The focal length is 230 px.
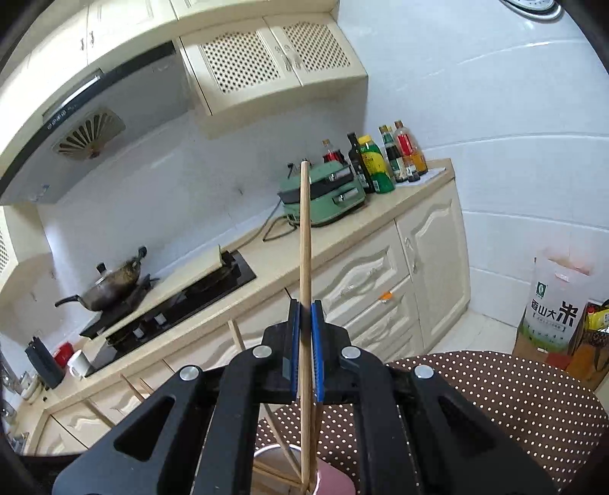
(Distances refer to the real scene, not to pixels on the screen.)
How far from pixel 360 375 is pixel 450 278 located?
104.1 cm

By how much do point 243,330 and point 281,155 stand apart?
850mm

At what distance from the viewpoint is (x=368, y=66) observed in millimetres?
818

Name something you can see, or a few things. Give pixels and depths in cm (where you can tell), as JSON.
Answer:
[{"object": "rice bag", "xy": [551, 312]}, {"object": "long wooden chopstick", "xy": [304, 236], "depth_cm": 14.1}]

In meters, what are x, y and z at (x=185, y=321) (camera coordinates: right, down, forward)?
(-0.320, 0.199, 0.557)

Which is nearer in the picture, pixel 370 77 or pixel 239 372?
pixel 239 372

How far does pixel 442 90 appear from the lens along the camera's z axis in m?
0.614

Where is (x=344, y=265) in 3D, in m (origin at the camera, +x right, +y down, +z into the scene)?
(0.114, 0.048, 0.651)

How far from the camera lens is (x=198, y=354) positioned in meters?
0.529

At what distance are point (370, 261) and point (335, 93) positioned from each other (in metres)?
0.910

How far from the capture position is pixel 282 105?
3.068ft

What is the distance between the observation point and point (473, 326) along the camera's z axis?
0.931 meters

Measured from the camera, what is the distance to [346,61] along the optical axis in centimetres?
81.2

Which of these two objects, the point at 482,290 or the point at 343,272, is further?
the point at 482,290

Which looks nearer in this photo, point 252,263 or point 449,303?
point 252,263

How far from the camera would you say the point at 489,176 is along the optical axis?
0.641 meters

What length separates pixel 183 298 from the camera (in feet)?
2.308

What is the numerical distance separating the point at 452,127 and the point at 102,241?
160.5 centimetres
